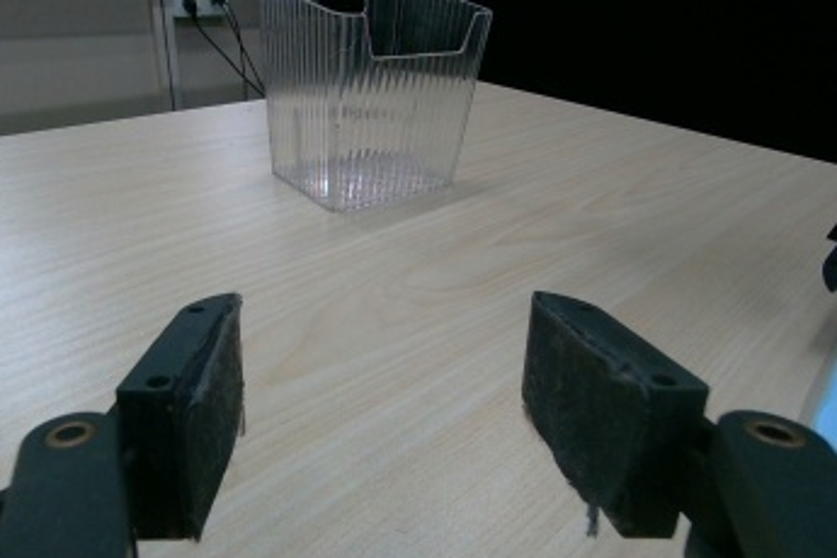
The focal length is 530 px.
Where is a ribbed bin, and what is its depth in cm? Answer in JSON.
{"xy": [372, 69], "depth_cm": 26.9}
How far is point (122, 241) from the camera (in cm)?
26.8
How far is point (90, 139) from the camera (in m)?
0.399
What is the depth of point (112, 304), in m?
0.222
